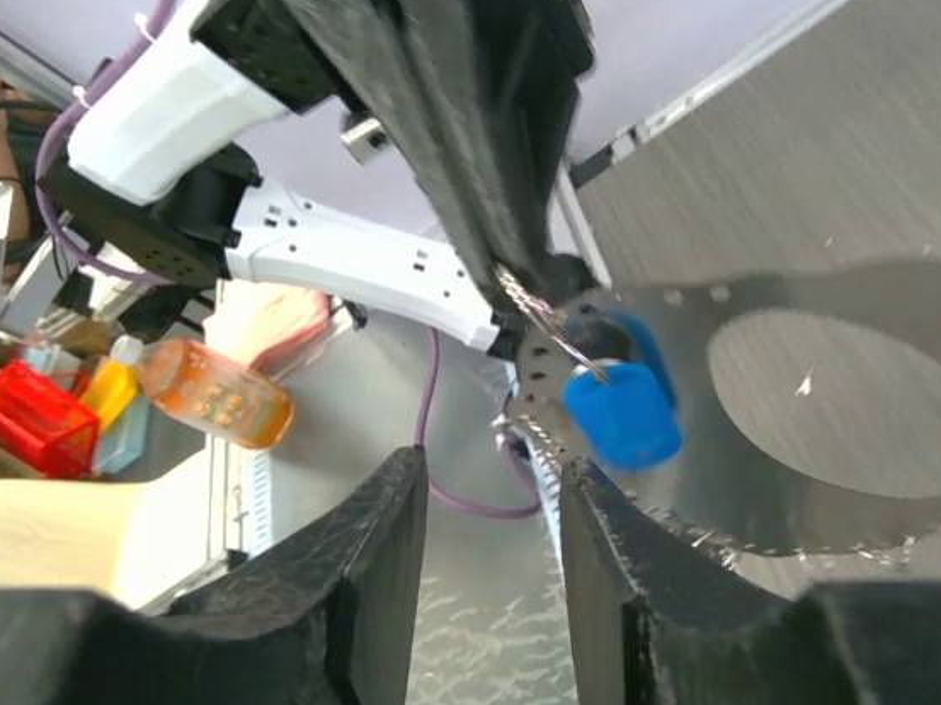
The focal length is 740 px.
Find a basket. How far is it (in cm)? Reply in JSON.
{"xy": [39, 424], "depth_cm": 280.8}
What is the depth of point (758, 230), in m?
0.609
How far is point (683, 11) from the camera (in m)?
0.726
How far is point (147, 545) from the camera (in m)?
1.633
